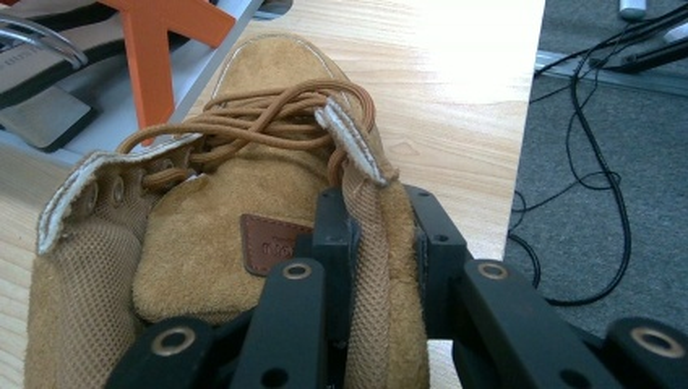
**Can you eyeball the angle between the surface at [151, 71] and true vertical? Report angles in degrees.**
3

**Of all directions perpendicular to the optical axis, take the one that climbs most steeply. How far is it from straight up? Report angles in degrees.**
63

